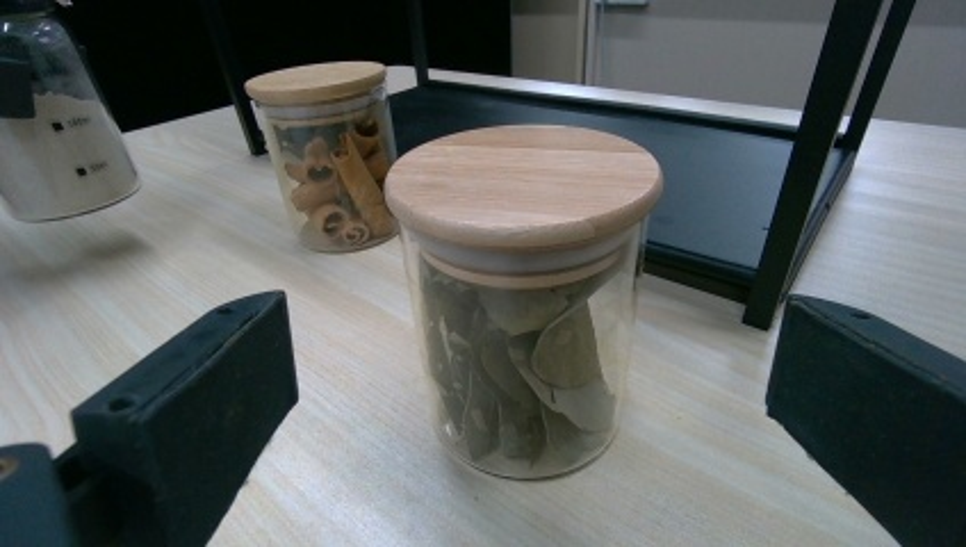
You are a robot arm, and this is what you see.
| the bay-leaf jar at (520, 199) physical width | 5.8 centimetres. |
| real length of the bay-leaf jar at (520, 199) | 10.2 centimetres. |
